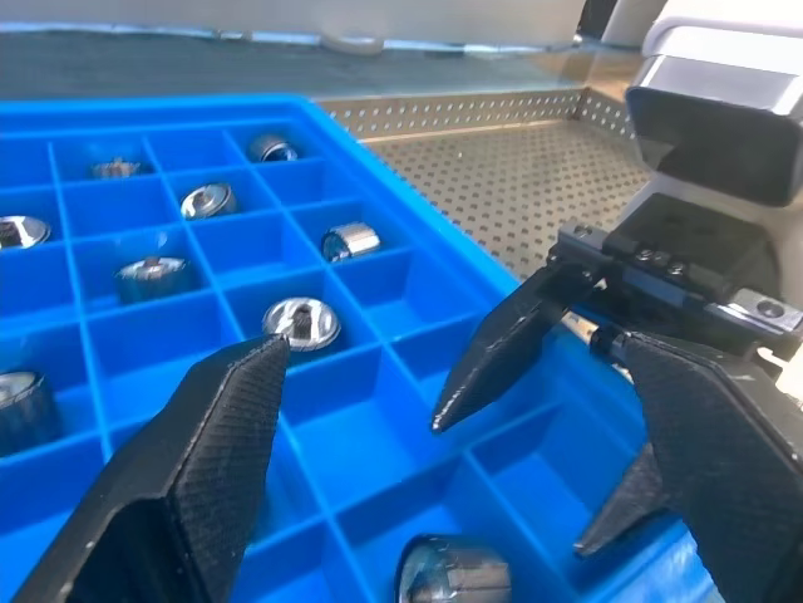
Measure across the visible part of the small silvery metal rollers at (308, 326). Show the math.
Physical size ≈ 3.1 cm
Endpoints: (273, 305), (332, 341)
Size in the image = √((332 − 273)² + (341 − 305)²) = 69 px
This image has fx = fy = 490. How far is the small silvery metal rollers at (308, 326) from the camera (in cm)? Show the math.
Depth = focal length × physical size / size in the image = 490 × 3.1 / 69 = 22.0 cm
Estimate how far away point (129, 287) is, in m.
0.215
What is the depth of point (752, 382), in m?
0.073
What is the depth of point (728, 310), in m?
0.129
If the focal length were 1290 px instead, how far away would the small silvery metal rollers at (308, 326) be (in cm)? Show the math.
Depth = focal length × physical size / size in the image = 1290 × 3.1 / 69 = 58.0 cm
